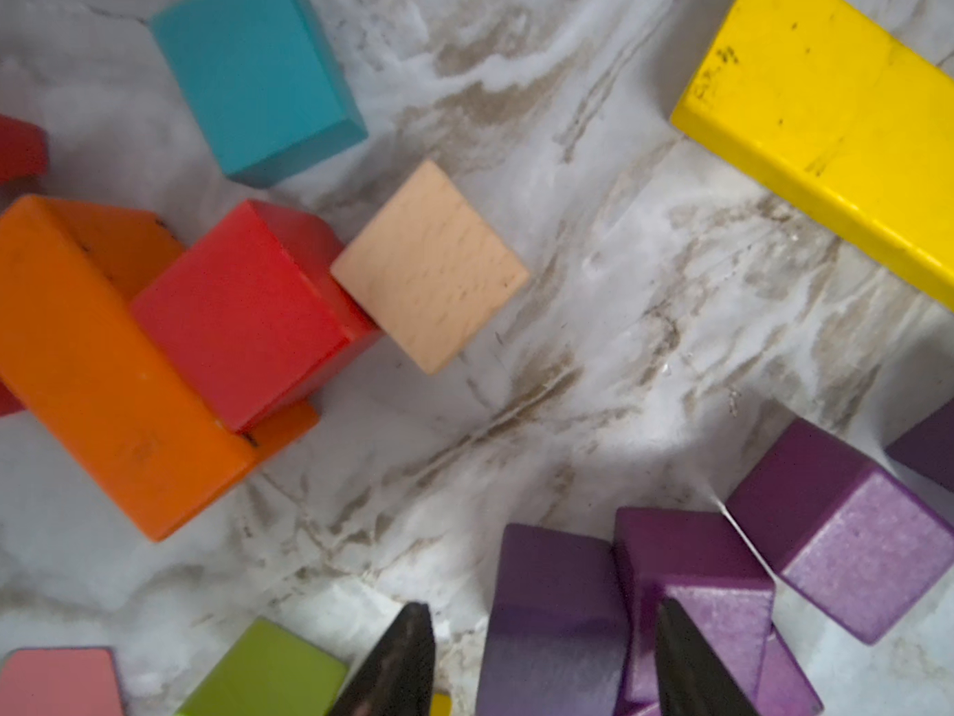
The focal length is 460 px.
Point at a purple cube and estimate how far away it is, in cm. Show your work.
Location: (839, 527)
Endpoints: (792, 587), (889, 474)
Span in the image = √((889 - 792)² + (587 - 474)²) = 149 px
Physical span ≈ 2.9 cm
Depth = focal length × physical span / span in the image = 460 × 2.9 / 149 = 9.0 cm
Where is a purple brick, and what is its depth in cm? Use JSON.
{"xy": [560, 631], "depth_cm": 9.5}
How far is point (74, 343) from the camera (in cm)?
8.4
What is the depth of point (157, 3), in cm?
9.9
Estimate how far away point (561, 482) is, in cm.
11.9
